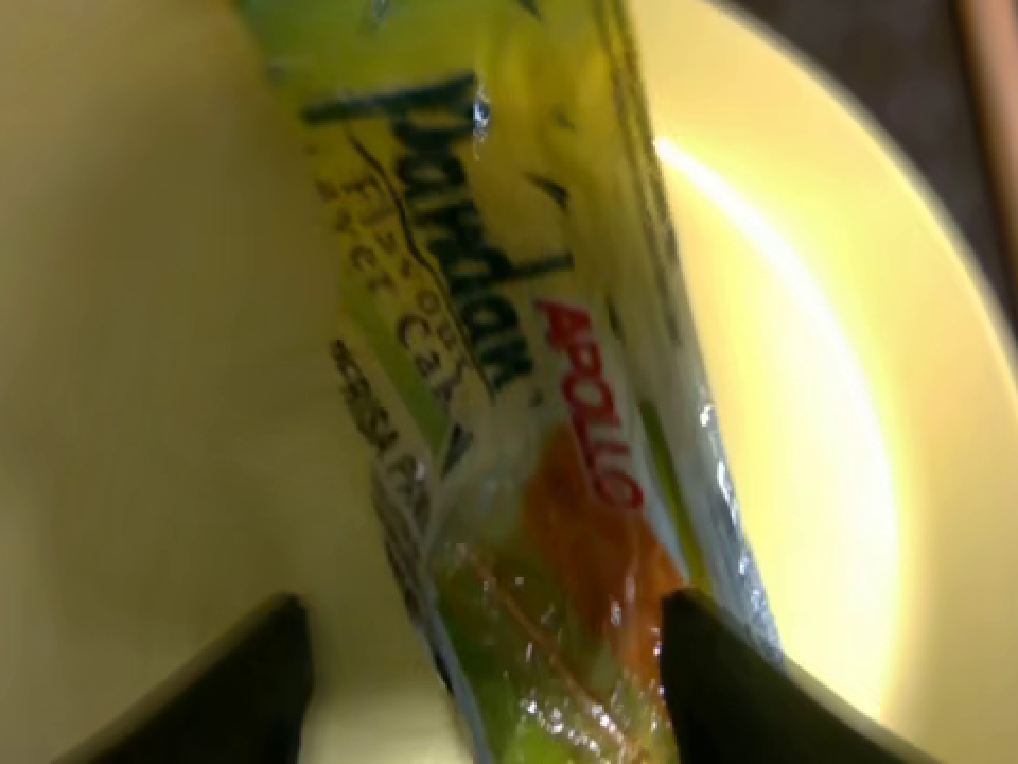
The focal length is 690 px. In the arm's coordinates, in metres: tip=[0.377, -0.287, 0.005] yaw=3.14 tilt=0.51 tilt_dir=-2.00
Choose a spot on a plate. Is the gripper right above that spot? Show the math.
Plate: pixel (79, 457)
Spot straight below the gripper: (471, 626)
Error right in the picture ~ -0.051 m
Error up in the picture ~ 0.023 m
Picture right, in the arm's axes = (cos(yaw), sin(yaw)) = (cos(3.14), sin(3.14)) = (-1.000, 0.002)
Picture up, in the arm's axes = (-sin(yaw), cos(yaw)) = (-0.002, -1.000)
Move = error right * picture right + error up * picture up = -0.051 * (-1.000, 0.002) + 0.023 * (-0.002, -1.000) = (0.051, -0.023) m
New position = tip + move = (0.377, -0.287) + (0.051, -0.023) = (0.428, -0.310) m
Distance to move = sqrt(0.051**2 + (-0.023)**2) = 0.056 m
Lined up (within 0.02 m)? 0.056 >= 0.02, so no
